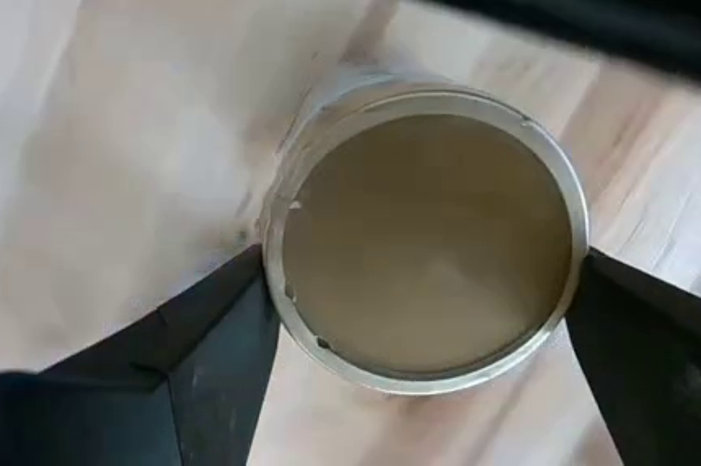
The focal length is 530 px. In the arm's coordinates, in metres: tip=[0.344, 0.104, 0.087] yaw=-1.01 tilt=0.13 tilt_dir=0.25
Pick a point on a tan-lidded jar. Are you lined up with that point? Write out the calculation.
Tan-lidded jar: at (424, 250)
Going straight down, the gripper lands at: (423, 266)
Error right in the picture ~ -0.001 m
Error up in the picture ~ 0.008 m
Picture right, in the arm's axes = (cos(yaw), sin(yaw)) = (cos(-1.01), sin(-1.01)) = (0.532, -0.847)
Picture up, in the arm's axes = (-sin(yaw), cos(yaw)) = (0.847, 0.532)
Move = error right * picture right + error up * picture up = -0.001 * (0.532, -0.847) + 0.008 * (0.847, 0.532) = (0.006, 0.005) m
Target = tip + move = (0.344, 0.104) + (0.006, 0.005) = (0.350, 0.109) m
Length of the move = sqrt(0.006**2 + 0.005**2) = 0.008 m
Lined up (within 0.02 m)? 0.008 < 0.02, so yes
